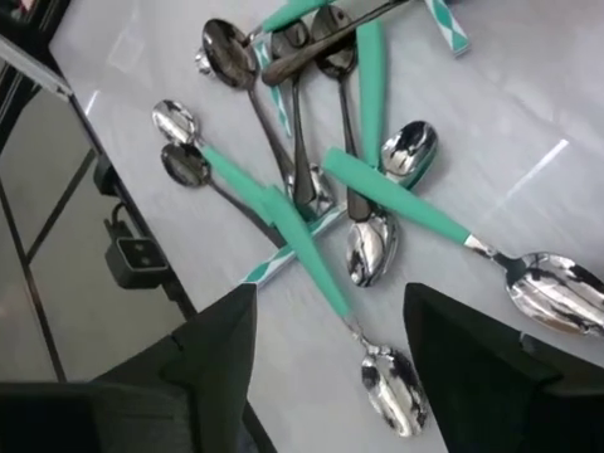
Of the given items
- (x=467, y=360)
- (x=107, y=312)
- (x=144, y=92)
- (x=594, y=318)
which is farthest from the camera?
(x=107, y=312)

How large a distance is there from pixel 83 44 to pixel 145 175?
252 mm

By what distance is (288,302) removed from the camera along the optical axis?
12.86 inches

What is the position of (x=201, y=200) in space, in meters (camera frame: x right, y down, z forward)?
(-0.097, -0.025, 0.390)

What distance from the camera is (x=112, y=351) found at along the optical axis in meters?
1.772

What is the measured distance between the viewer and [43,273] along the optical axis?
217.6cm

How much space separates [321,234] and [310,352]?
9.1 centimetres

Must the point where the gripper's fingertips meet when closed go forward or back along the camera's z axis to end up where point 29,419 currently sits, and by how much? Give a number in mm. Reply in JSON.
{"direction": "back", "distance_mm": 75}

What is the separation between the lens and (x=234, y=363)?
0.080m

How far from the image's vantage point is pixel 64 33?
1.890ft

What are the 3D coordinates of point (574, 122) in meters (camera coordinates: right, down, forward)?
(0.157, -0.060, 0.238)

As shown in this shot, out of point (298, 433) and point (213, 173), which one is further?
point (213, 173)

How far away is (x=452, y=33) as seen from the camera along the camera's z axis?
27.1 centimetres

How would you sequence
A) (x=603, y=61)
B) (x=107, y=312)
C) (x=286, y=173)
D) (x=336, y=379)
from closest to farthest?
1. (x=603, y=61)
2. (x=336, y=379)
3. (x=286, y=173)
4. (x=107, y=312)

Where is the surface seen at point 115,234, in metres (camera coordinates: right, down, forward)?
(-0.190, 0.008, 0.407)

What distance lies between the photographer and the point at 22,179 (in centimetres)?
242.7

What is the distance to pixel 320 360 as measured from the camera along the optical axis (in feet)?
1.006

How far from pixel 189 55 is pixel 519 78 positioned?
0.315 meters

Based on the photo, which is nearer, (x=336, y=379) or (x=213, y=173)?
(x=336, y=379)

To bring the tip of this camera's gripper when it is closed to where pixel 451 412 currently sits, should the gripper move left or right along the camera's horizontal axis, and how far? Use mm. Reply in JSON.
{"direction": "right", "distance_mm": 23}

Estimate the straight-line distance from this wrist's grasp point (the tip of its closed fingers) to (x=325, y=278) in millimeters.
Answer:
187

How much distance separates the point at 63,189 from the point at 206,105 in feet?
6.936

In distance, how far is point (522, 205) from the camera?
247mm

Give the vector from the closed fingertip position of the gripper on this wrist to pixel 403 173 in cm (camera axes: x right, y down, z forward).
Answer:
(5.8, -5.4, 15.7)

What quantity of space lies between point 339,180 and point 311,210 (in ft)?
0.109

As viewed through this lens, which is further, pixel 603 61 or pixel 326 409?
pixel 326 409

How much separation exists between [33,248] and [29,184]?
404 millimetres
